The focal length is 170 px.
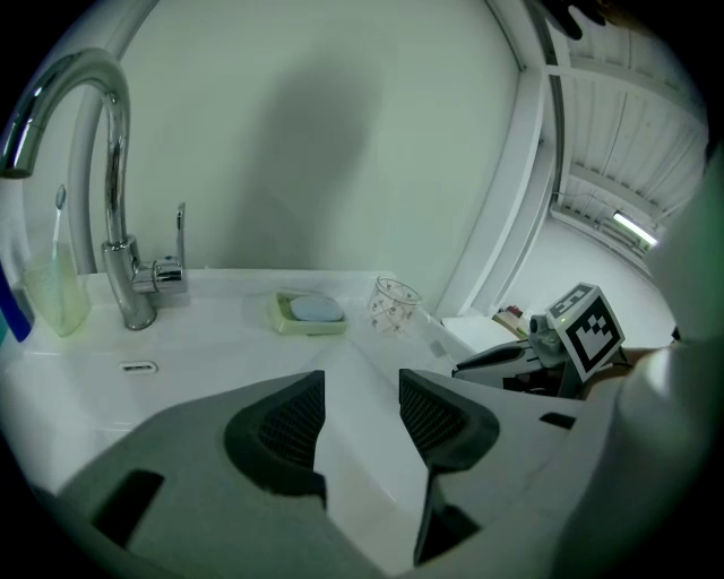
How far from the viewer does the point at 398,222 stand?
56.2cm

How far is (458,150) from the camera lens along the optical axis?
0.54 metres

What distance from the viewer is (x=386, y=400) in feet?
0.64

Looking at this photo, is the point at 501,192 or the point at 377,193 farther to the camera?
the point at 501,192

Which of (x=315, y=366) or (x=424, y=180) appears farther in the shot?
(x=424, y=180)

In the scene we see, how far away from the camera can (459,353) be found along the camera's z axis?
0.30 metres

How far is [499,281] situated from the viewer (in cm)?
164.5

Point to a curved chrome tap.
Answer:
[112, 171]

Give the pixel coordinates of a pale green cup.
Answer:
(54, 295)

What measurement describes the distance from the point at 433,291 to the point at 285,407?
1048 millimetres

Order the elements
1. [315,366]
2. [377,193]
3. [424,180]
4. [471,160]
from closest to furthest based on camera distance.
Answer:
[315,366] < [377,193] < [424,180] < [471,160]

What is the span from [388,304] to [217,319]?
0.26m

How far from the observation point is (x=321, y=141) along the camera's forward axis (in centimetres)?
31.0

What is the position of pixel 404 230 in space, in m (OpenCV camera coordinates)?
(0.154, -0.213, 0.598)

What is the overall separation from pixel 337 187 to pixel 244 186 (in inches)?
8.46

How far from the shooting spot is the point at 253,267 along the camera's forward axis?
370 millimetres

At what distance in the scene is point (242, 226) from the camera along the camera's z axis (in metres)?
0.31

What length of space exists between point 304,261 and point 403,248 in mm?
381

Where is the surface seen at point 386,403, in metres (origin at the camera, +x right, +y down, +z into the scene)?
(0.030, 0.147, 0.193)
